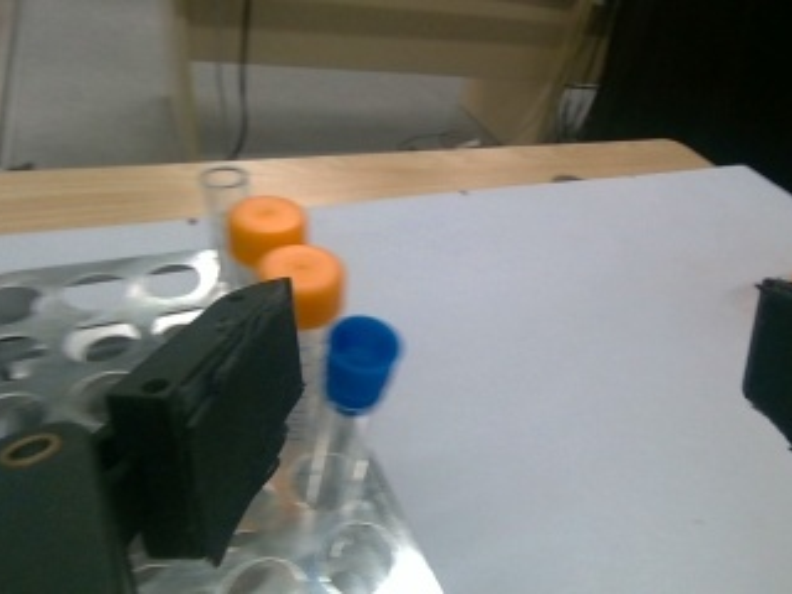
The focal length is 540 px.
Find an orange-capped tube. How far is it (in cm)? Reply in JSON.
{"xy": [266, 216], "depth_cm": 14.1}
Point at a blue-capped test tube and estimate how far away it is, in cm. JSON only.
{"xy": [365, 340], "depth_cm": 12.0}
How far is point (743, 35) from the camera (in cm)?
124.4
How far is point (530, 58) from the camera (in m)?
1.759
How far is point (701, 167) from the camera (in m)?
0.649
